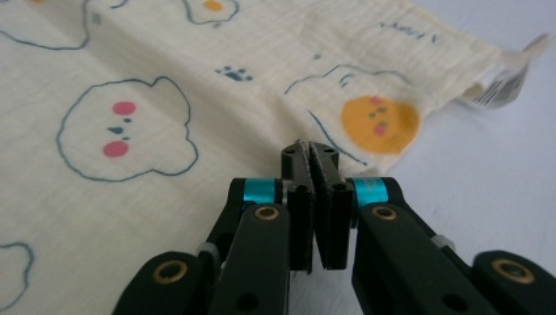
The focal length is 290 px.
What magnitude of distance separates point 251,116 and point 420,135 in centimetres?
7.8

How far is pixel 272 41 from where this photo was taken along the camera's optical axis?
0.151 meters

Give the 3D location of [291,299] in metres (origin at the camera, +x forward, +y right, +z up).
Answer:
(0.090, 0.004, -0.045)

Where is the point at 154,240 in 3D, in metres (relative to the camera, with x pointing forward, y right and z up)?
(0.083, -0.036, -0.025)

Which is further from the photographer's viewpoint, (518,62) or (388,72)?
(518,62)

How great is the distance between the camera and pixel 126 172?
3.62 inches

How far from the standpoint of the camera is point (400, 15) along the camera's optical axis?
0.171 metres

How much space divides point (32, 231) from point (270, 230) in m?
0.088

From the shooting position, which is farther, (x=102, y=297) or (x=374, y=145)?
(x=374, y=145)

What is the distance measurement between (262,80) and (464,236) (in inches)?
4.13

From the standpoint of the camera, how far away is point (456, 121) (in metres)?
0.136

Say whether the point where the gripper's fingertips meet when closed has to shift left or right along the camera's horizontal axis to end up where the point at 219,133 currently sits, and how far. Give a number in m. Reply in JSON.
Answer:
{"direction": "left", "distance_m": 0.032}

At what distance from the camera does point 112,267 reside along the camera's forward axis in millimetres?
93

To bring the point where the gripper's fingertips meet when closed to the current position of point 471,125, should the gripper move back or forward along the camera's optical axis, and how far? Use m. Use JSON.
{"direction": "forward", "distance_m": 0.023}

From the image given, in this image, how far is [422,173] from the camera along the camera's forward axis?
0.397ft

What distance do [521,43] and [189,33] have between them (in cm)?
19.2

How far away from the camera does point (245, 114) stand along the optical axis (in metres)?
0.112

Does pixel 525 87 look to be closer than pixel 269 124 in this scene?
No

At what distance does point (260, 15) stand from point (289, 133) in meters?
0.085

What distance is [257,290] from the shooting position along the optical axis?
0.048m

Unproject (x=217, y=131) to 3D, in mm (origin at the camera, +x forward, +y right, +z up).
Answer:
(114, -24, 10)

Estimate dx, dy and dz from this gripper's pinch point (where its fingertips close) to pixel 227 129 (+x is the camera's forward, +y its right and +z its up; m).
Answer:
(0.002, -0.029, 0.018)

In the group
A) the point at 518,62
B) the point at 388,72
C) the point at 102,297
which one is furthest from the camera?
the point at 518,62

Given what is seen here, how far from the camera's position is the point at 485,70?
6.00 inches

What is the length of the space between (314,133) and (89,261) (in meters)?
0.089

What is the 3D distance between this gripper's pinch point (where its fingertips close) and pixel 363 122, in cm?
3.4

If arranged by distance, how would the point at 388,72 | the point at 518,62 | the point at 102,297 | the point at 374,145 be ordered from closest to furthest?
the point at 102,297 → the point at 374,145 → the point at 388,72 → the point at 518,62
